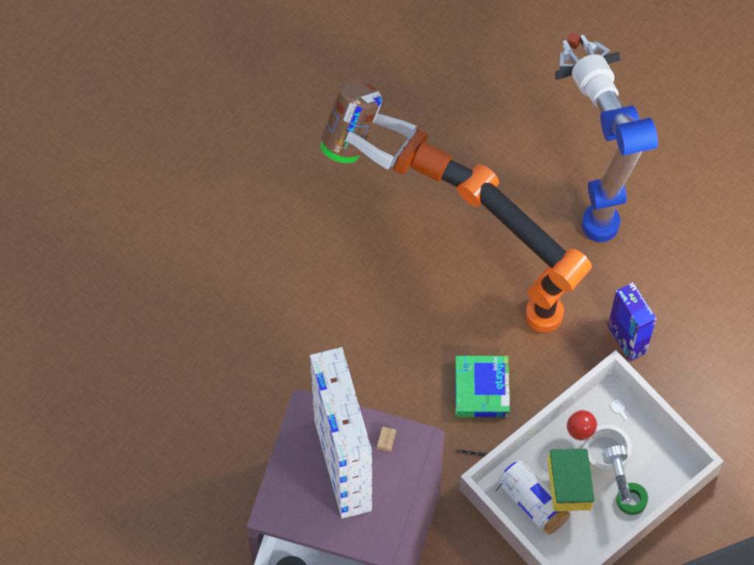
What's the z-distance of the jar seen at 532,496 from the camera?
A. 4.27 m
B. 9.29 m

A.

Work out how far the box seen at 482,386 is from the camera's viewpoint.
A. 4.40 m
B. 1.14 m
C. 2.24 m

A.

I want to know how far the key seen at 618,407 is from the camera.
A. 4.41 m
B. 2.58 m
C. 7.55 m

A.

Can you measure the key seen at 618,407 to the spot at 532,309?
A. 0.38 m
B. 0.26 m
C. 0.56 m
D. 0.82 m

B.

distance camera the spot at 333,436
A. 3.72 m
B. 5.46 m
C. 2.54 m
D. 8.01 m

A.

